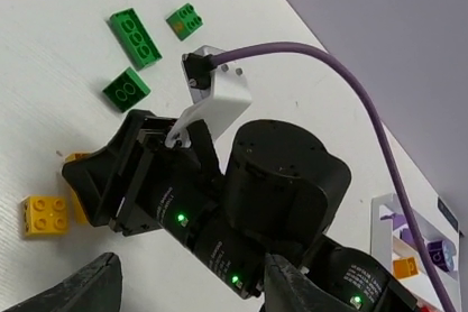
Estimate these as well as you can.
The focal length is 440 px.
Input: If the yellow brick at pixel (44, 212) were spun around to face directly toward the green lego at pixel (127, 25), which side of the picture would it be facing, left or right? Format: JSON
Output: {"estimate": "right"}
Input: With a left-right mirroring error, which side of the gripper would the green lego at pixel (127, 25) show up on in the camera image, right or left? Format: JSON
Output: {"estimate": "right"}
